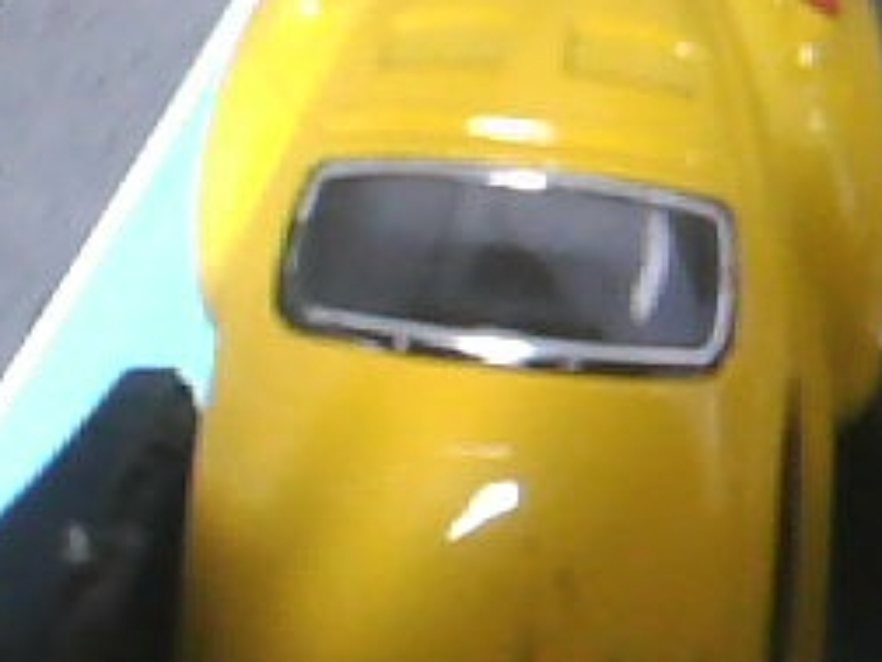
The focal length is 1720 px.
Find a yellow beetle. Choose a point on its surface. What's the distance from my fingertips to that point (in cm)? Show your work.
Where the fingertips would meet: pixel (514, 575), depth ≈ 11.6 cm
Yellow beetle: pixel (519, 474), depth ≈ 9.1 cm
Ahead = object depth - fingertip depth = 9.1 - 11.6 = -2.5 cm
Right of the fingertips ≈ 0.0 cm
Down from the fingertips ≈ -1.2 cm
Straight-line distance = √(ahead² + right² + down²) = √((-2.5)² + 0.0² + (-1.2)²) = 2.8 cm
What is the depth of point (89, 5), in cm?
44.9
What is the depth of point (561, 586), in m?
0.091
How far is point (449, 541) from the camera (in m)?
0.091
